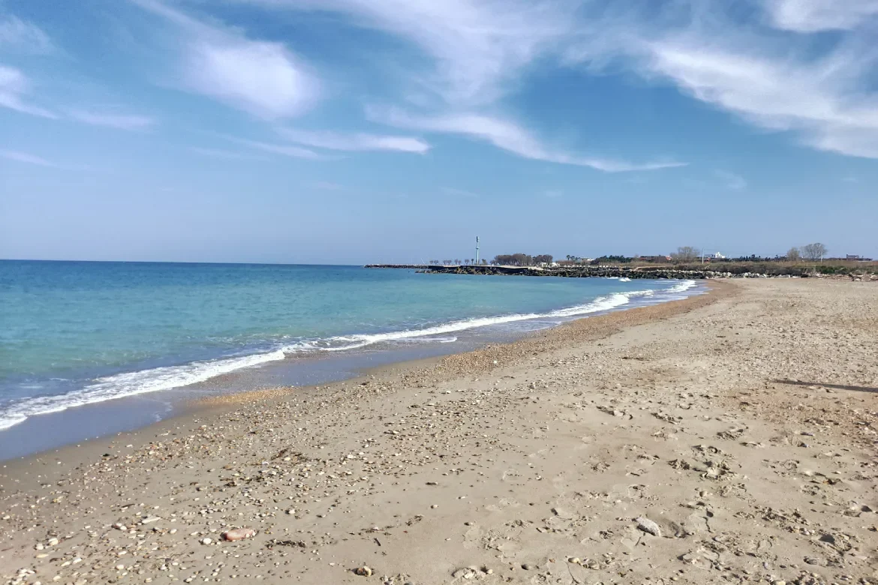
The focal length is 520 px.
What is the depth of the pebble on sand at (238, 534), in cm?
430.9
